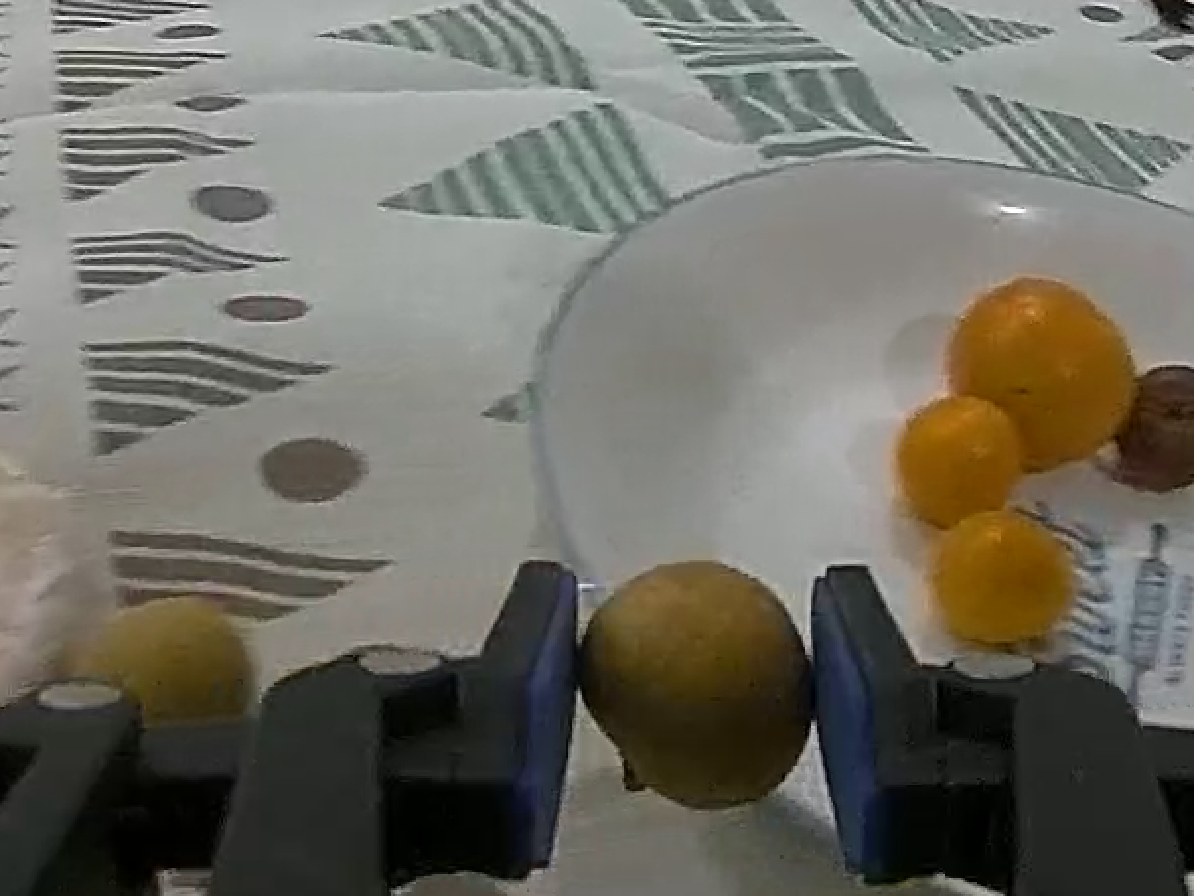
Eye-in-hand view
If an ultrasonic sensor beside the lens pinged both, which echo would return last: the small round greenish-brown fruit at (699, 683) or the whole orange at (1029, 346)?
the whole orange
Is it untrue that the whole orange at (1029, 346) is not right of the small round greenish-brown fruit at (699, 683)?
yes
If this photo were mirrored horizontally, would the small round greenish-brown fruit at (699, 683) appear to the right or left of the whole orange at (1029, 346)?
right
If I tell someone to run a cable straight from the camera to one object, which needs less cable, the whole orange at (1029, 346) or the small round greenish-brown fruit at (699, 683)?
the small round greenish-brown fruit
